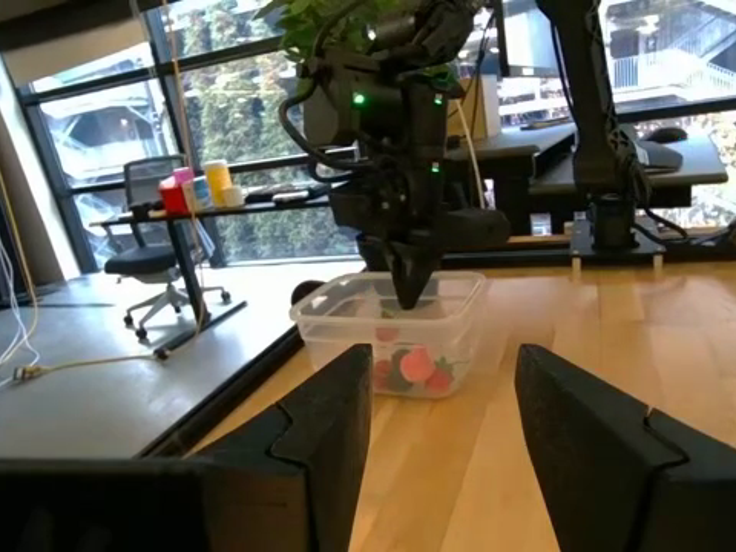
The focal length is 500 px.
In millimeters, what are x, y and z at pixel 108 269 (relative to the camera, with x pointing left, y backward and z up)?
(1564, -3106, 40)

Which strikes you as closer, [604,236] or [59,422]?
[604,236]

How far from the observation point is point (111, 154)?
386.7 cm

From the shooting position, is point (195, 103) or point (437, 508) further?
point (195, 103)

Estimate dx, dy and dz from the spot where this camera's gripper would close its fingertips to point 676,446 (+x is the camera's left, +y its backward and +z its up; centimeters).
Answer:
(-2.1, 4.8, -0.2)

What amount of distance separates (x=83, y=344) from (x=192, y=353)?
0.92 m

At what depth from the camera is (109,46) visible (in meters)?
3.60

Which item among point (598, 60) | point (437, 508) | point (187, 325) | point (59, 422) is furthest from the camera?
point (187, 325)

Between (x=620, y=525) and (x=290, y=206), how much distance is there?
2.20 m

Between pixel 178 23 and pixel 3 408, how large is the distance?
253.7 centimetres

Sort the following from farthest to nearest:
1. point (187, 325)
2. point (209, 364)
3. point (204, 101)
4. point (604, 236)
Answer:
point (204, 101)
point (187, 325)
point (209, 364)
point (604, 236)

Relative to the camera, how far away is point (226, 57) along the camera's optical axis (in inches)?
132.00

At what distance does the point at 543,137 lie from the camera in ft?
3.66

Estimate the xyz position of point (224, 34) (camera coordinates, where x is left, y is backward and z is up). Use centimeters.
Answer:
(93.0, -331.4, 157.7)

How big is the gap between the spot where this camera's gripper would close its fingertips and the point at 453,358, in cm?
32.5

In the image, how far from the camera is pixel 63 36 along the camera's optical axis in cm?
367.6

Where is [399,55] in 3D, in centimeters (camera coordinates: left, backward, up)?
(-2.8, -42.4, 18.8)

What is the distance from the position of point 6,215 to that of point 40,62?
1.15 metres

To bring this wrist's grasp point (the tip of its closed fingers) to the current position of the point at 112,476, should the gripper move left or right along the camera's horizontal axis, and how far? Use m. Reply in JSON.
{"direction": "left", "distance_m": 0.037}

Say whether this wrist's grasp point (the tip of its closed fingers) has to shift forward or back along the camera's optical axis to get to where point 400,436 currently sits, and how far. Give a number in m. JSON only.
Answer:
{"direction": "forward", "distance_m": 0.297}

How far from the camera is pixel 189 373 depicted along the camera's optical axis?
2508 mm

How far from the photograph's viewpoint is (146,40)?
3506mm

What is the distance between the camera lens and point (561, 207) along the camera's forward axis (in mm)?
991

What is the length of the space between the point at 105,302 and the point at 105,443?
2.04 m

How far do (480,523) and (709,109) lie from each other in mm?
2725

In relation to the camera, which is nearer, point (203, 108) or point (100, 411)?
point (100, 411)

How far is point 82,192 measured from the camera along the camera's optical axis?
158.81 inches
